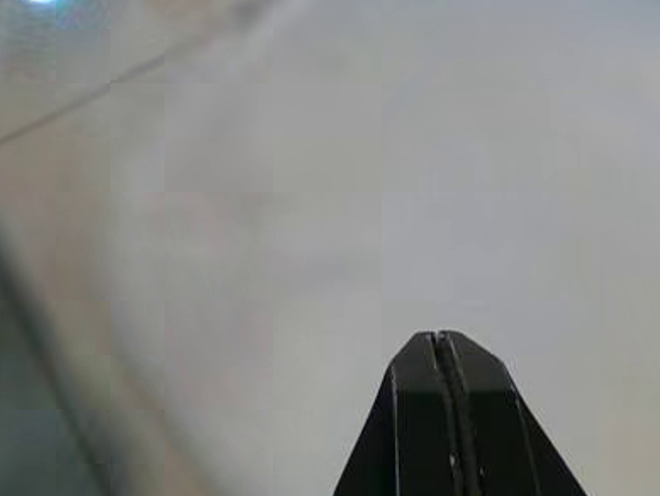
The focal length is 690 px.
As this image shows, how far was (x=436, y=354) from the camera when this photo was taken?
0.10 meters

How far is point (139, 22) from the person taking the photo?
987 millimetres

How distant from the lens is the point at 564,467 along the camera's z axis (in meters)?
0.08

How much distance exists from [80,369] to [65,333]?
4.9 centimetres

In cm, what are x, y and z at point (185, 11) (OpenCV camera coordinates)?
(-20.0, -33.0, 98.9)

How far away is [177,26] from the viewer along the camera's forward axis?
97.6 cm

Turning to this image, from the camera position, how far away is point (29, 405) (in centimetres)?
87.1

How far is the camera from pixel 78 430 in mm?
856

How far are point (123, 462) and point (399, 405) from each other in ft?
2.72

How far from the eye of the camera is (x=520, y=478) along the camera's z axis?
0.07m

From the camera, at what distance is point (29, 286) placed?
0.90 metres

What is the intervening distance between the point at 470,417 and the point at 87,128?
3.084ft

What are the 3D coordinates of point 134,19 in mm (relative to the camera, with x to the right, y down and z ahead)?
(-270, -316, 990)

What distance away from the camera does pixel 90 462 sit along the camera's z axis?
84.2cm

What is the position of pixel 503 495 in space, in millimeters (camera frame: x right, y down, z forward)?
(18, 26, 71)

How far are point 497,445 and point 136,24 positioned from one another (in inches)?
39.70
